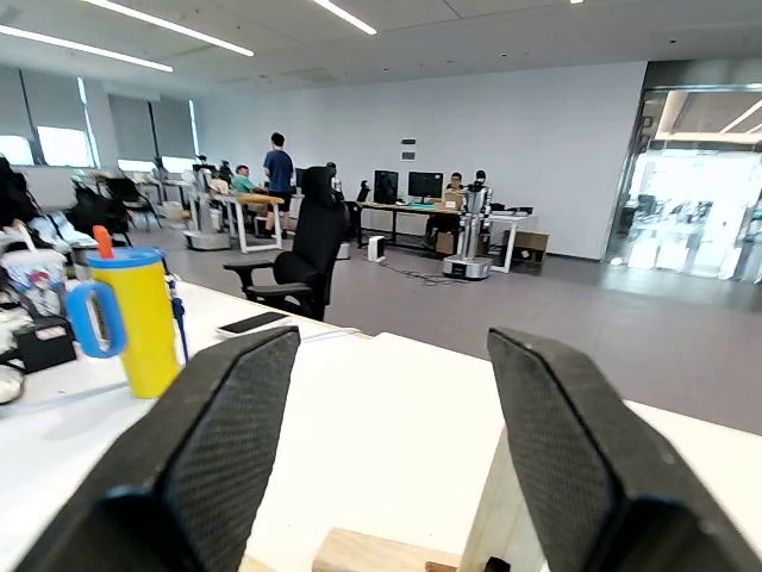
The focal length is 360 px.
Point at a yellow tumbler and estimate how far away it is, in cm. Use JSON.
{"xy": [131, 292], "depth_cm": 43.9}
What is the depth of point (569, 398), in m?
0.06
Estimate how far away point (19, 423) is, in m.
0.41
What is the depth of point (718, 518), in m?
0.04
